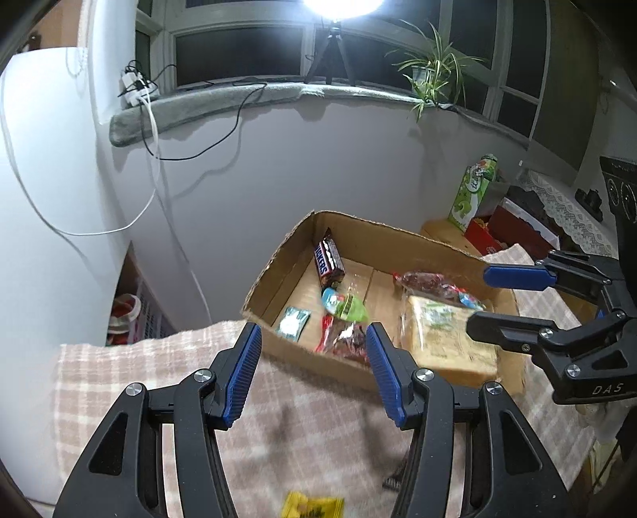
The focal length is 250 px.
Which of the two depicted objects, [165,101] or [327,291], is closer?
[327,291]

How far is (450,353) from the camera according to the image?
18.7 cm

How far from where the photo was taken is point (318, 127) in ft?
1.67

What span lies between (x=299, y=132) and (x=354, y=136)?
14.4cm

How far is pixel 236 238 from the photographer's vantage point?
64.3cm

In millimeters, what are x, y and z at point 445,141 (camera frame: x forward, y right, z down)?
(636, 423, -398)

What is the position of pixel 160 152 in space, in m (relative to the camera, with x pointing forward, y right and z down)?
(0.417, -0.336, -0.246)

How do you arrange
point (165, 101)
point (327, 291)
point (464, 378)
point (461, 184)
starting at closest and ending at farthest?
point (464, 378), point (327, 291), point (165, 101), point (461, 184)

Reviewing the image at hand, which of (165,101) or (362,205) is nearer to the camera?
(165,101)

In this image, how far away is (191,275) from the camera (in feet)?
2.19

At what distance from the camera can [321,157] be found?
56.5 cm

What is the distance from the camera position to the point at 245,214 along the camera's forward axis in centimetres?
60.4

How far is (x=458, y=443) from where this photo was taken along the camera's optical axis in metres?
0.16

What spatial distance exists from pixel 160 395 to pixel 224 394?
26 mm

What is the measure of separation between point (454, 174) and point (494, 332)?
849mm

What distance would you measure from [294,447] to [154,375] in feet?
0.49

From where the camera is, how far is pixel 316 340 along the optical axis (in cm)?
23.2

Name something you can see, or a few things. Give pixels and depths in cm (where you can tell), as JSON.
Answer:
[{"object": "yellow packet", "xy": [312, 506]}, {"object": "open cardboard box", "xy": [279, 343], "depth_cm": 18.0}, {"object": "red box", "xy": [483, 236], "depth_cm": 73.3}, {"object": "plaid cloth", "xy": [159, 378], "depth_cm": 18.6}, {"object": "teal packet", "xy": [293, 323], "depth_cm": 23.7}, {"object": "green carton", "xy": [473, 195], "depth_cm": 75.1}]
